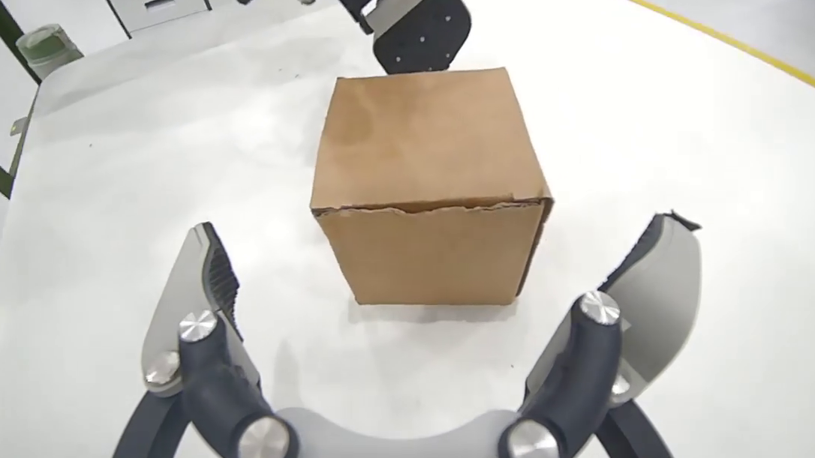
- How much jaw opening does the box require in m? Round it. Return JSON.
- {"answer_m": 0.08}
